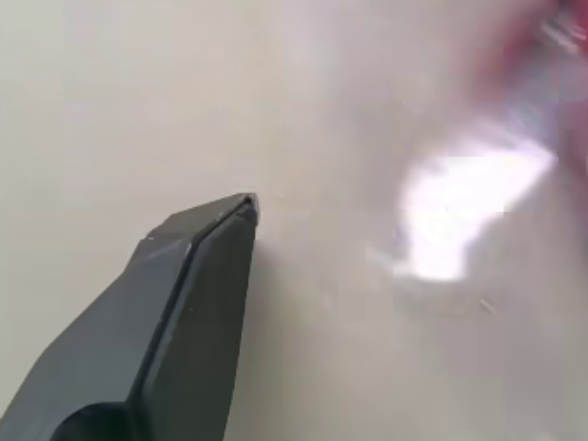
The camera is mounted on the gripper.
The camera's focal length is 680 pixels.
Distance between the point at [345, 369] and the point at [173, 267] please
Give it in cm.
3.7

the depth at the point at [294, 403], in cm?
9.7

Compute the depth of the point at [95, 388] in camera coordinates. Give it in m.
0.065

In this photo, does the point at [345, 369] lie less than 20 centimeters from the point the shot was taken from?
Yes.

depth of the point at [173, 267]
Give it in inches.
3.0

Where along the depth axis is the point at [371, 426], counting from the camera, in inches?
3.9

